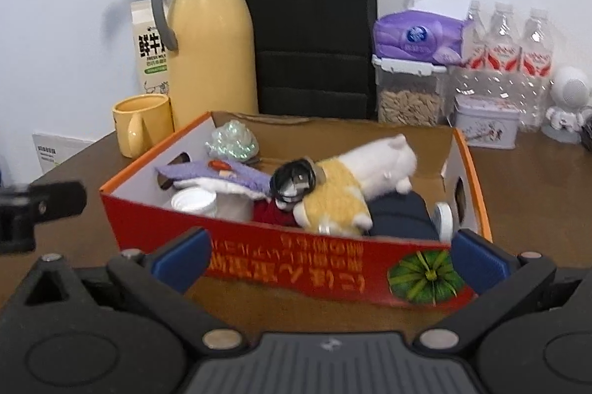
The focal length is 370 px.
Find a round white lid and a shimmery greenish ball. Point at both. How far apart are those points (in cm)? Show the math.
Round white lid: at (193, 200), depth ≈ 30.0 cm
Shimmery greenish ball: at (231, 140), depth ≈ 44.3 cm
Offset across the image ≈ 5.4 cm
Depth offset = 44.3 − 30.0 = 14.3 cm
Total distance = √(offset across the image² + depth offset²) = √(5.4² + 14.3²) = 15.3 cm
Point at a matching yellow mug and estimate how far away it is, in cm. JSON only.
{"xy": [143, 124], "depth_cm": 48.3}
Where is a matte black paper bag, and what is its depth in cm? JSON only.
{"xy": [312, 20], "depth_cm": 56.9}
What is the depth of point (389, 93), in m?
0.567
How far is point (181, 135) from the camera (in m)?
0.418
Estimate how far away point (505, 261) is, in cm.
9.3
